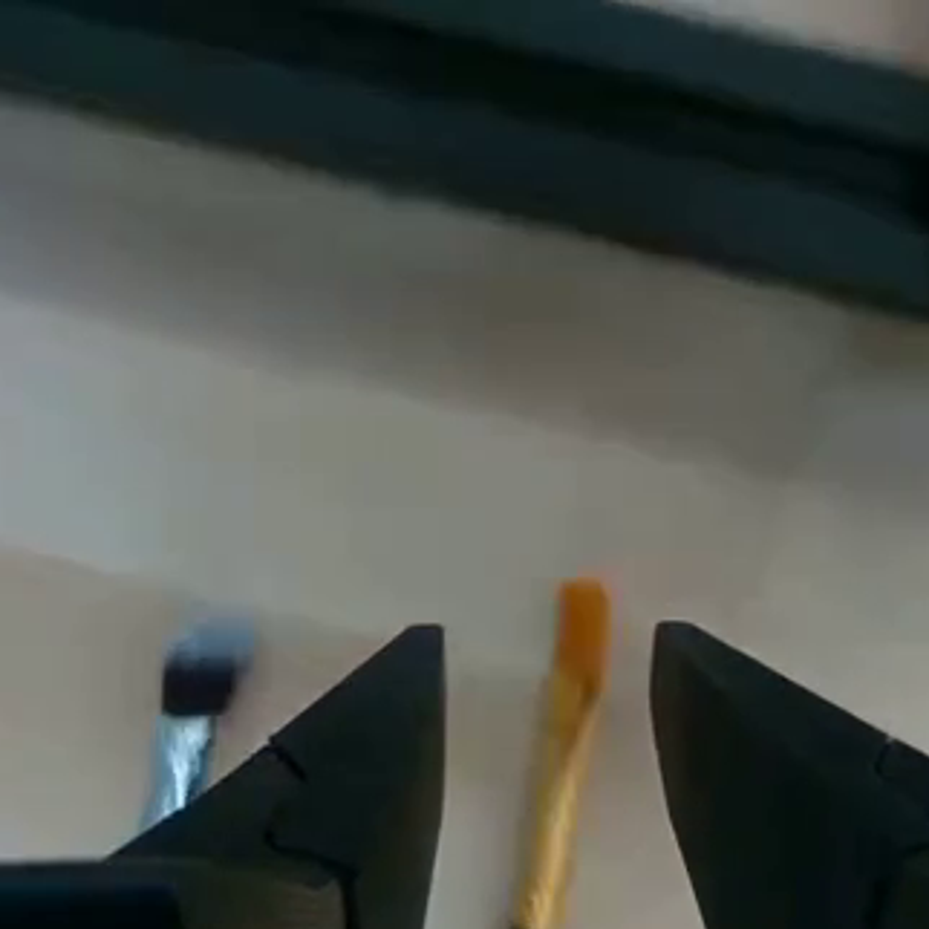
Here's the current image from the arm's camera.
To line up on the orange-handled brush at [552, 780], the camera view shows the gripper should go down.
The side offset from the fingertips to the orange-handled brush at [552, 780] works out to 0.001 m to the left.
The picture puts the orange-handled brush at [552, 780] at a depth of 0.120 m.
